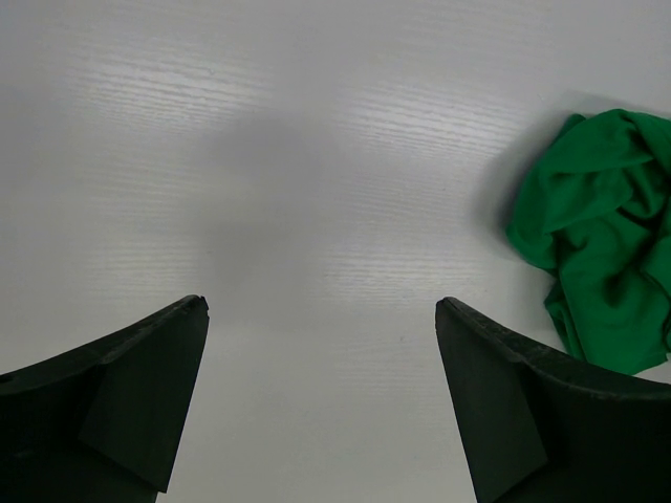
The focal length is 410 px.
Along the camera's viewing axis, the spot at pixel x=514, y=294 is 12.7 inches out.
The spot at pixel x=193, y=81 sits 9.1 inches from the camera.
The distance between the lens and the spot at pixel x=255, y=479 is 12.7 inches.
Relative to the camera, the spot at pixel x=179, y=472 sits at a depth of 12.0 inches.
The spot at pixel x=623, y=158 lies at roughly 10.9 inches from the camera.
The image puts the spot at pixel x=522, y=110 at a depth of 11.0 inches.
